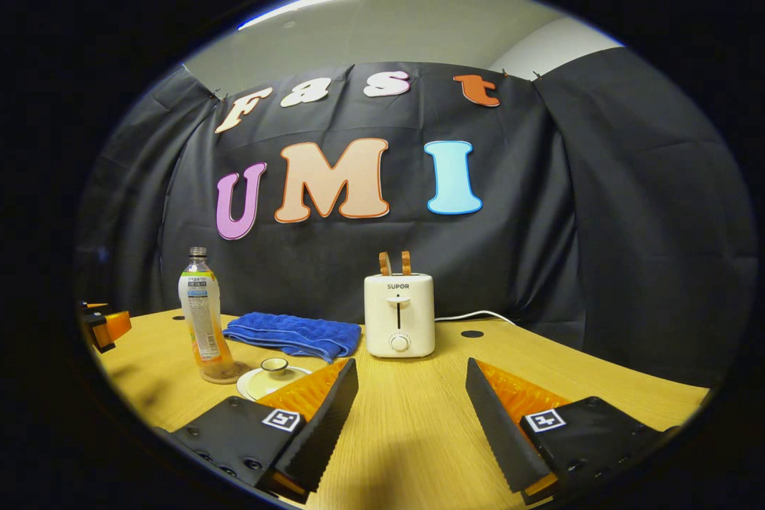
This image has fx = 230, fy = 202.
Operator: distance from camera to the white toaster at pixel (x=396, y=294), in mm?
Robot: roughly 392 mm
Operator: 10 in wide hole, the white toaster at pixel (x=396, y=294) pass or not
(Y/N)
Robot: Y
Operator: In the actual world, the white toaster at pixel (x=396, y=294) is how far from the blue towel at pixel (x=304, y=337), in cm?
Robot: roughly 22.9 cm
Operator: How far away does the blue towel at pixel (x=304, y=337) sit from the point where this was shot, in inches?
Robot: roughly 16.3 in
